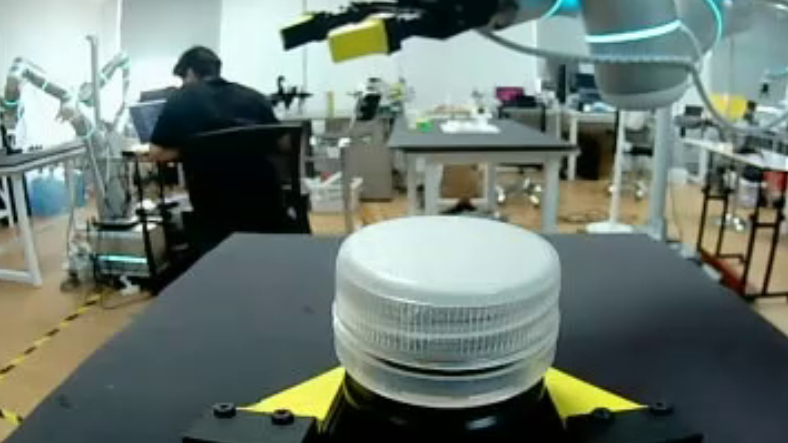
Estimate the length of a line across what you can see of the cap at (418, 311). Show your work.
Real span ≈ 4.3 cm
Endpoints: (335, 311), (557, 311)
Span in the image = 557 - 335 = 222 px
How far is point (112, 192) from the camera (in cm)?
229.9
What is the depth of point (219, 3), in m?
4.074
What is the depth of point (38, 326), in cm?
167.8
